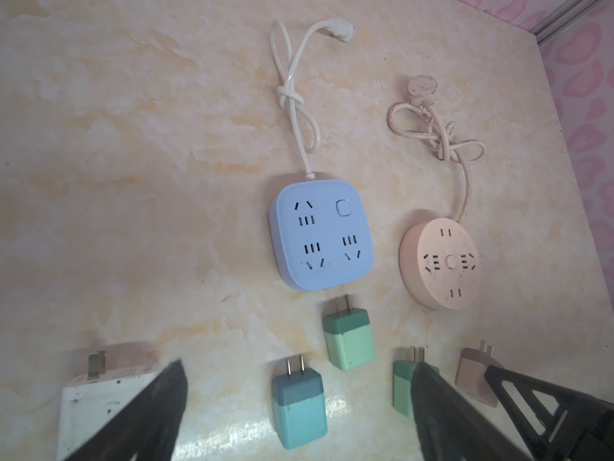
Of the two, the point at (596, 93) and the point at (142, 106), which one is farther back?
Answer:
The point at (596, 93).
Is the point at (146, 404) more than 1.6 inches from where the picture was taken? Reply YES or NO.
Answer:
YES.
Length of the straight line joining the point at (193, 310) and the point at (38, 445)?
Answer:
4.8 inches.
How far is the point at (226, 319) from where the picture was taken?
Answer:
9.0 inches.
